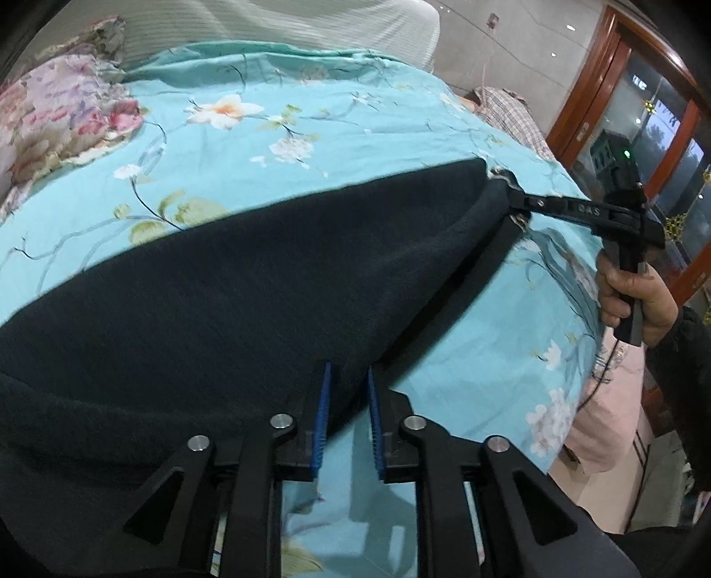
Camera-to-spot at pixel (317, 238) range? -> It's about 16.5 cm away.
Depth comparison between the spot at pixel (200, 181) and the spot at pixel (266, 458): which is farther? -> That's the spot at pixel (200, 181).
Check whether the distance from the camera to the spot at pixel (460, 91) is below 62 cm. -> no
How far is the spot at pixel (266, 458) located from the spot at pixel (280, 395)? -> Around 6.1 cm, point to point.
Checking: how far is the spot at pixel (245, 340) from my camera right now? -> 12.9 cm from the camera.
